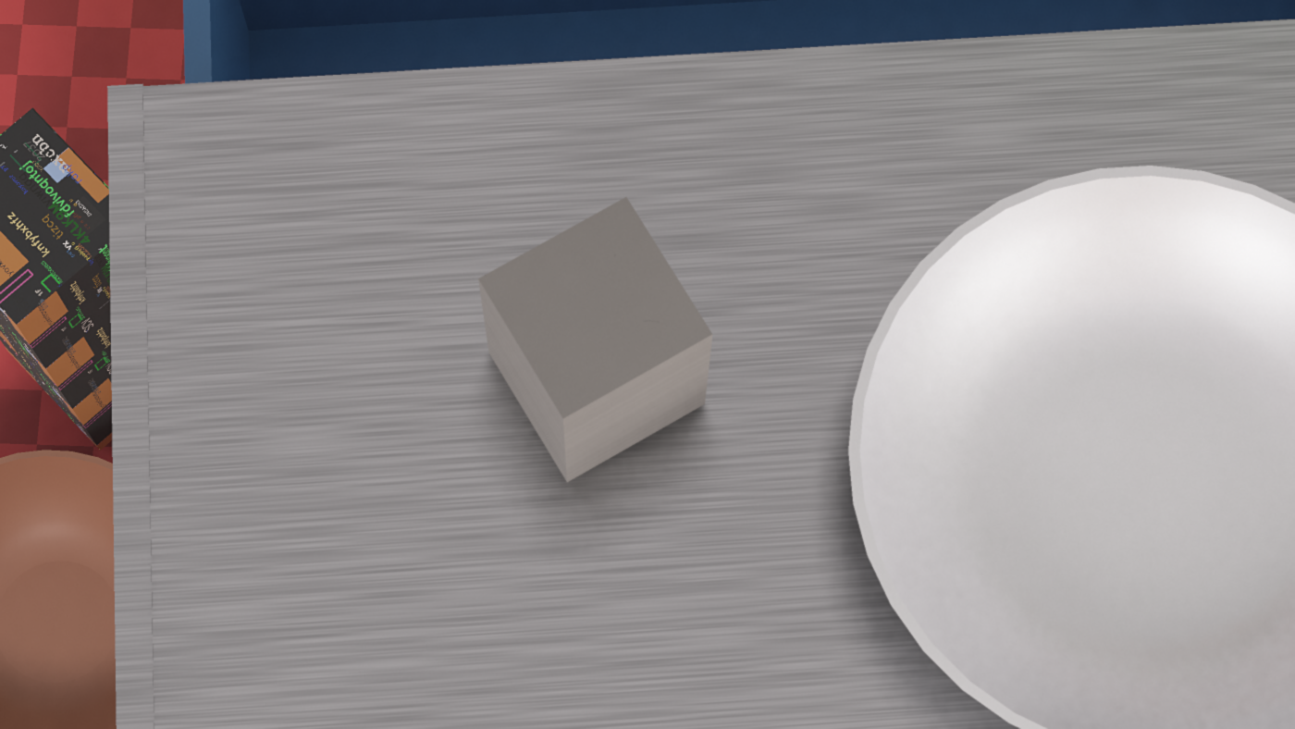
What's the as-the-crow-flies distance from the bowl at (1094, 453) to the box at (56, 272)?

21.9 in.

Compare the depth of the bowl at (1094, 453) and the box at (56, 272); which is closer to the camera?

The bowl.

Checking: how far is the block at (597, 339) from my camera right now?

28.4 in.

